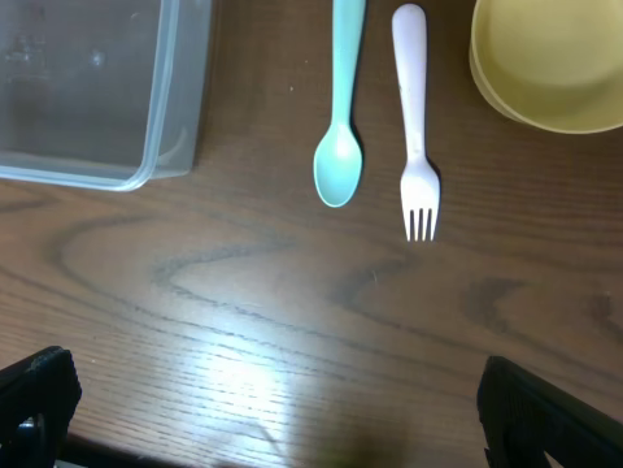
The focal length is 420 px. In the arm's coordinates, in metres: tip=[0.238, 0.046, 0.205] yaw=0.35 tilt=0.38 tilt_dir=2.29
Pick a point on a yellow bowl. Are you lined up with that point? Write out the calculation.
Yellow bowl: at (582, 60)
Spot straight below the gripper: (314, 258)
Error right in the image: about 0.170 m
Error up in the image: about 0.133 m
Image right, in the arm's axes = (cos(yaw), sin(yaw)) = (cos(0.35), sin(0.35)) = (0.939, 0.343)
Image up, in the arm's axes = (-sin(yaw), cos(yaw)) = (-0.343, 0.939)
Move = error right * image right + error up * image up = 0.170 * (0.939, 0.343) + 0.133 * (-0.343, 0.939) = (0.114, 0.183) m
Goal = tip + move = (0.238, 0.046) + (0.114, 0.183) = (0.352, 0.229) m
Distance to move = sqrt(0.114^2 + 0.183^2) = 0.216 m
Lined up (within 0.02 m)? 0.216 >= 0.02, so no
